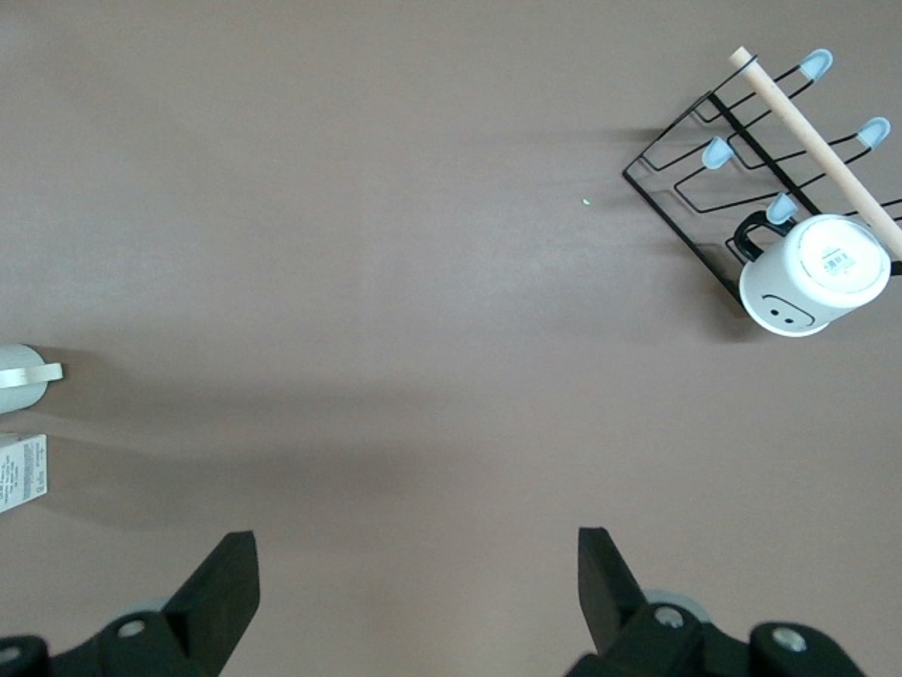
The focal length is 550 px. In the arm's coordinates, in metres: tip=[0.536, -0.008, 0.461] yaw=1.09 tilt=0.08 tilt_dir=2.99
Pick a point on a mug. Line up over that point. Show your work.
Mug: pixel (819, 274)
Where the gripper would land: (451, 374)
Error right in the picture ≈ 0.315 m
Error up in the picture ≈ 0.097 m
Picture right, in the arm's axes = (cos(yaw), sin(yaw)) = (cos(1.09), sin(1.09)) = (0.462, 0.887)
Picture up, in the arm's axes = (-sin(yaw), cos(yaw)) = (-0.887, 0.462)
Move = error right × picture right + error up × picture up = 0.315 × (0.462, 0.887) + 0.097 × (-0.887, 0.462) = (0.059, 0.324) m
Goal = tip + move = (0.536, -0.008) + (0.059, 0.324) = (0.595, 0.316) m
Length of the move = √(0.059² + 0.324²) = 0.329 m
Lined up already (within 0.02 m)? 0.329 ≥ 0.02, so no
